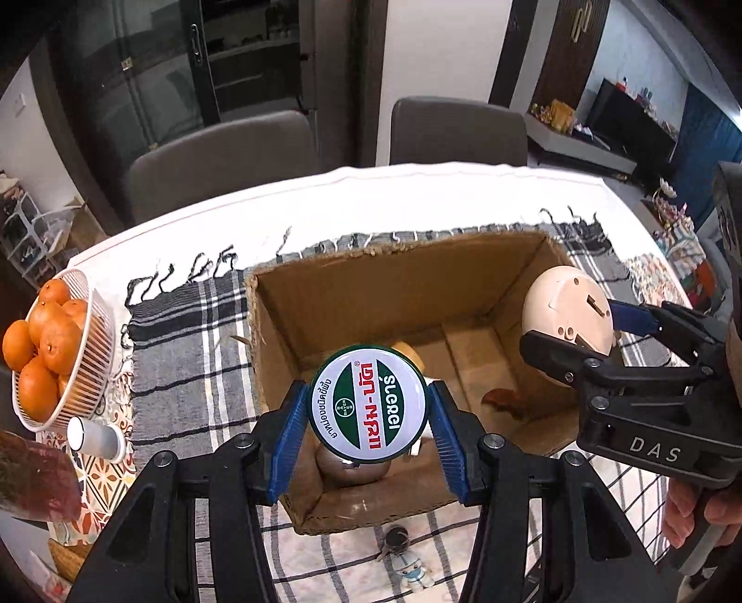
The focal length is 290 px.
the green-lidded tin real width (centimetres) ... 4
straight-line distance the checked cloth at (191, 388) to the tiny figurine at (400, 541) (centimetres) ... 27
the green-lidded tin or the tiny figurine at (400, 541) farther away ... tiny figurine
